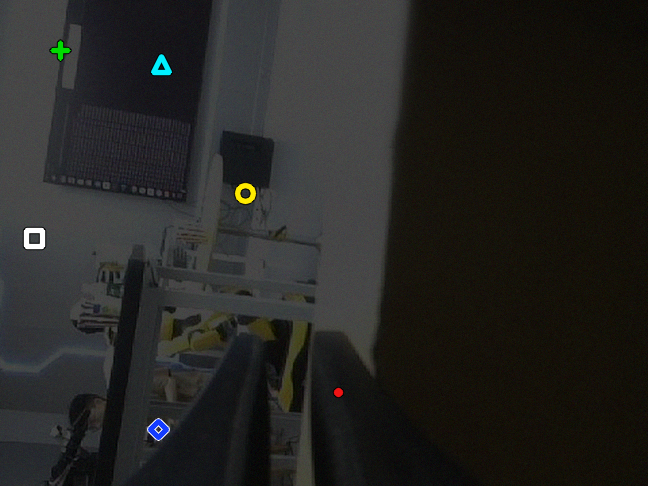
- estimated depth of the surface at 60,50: 524 centimeters
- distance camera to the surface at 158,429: 346 centimeters
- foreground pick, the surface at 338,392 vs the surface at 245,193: the surface at 338,392
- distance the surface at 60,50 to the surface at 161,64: 81 centimeters
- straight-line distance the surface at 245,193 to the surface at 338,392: 518 centimeters
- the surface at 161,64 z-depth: 536 centimeters
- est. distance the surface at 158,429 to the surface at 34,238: 270 centimeters
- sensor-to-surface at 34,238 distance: 543 centimeters
